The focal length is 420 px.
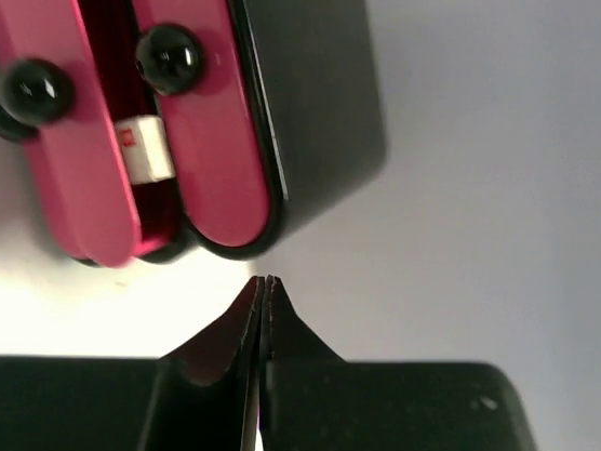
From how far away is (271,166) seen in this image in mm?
194

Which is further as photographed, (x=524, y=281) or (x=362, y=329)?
(x=362, y=329)

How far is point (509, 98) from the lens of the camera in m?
0.349

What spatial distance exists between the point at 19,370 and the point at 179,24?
0.584 ft

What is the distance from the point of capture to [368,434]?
0.099 ft

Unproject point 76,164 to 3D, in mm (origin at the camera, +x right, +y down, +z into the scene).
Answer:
(-113, -30, 209)

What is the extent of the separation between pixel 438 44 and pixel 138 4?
257 millimetres

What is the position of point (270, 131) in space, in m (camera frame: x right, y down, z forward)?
(-0.013, -0.042, 0.191)

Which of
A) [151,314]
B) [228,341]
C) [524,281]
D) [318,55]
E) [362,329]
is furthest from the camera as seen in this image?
[362,329]

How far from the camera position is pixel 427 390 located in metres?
0.032

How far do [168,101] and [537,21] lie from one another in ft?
0.945

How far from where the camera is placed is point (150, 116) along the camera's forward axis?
8.43 inches

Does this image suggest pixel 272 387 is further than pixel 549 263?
No

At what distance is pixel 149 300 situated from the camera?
13.74 inches

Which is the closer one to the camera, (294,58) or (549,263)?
(294,58)

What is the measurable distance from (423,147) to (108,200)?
28.1 cm

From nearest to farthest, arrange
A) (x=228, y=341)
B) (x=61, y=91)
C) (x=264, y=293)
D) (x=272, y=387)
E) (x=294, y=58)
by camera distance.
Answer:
(x=272, y=387), (x=228, y=341), (x=264, y=293), (x=61, y=91), (x=294, y=58)

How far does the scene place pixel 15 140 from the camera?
0.234 meters

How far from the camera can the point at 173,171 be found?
213mm

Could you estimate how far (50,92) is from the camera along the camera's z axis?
182 millimetres

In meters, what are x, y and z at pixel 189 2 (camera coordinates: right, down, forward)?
(-0.049, -0.098, 0.186)

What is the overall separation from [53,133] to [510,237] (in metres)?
0.353

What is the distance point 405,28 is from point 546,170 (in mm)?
166
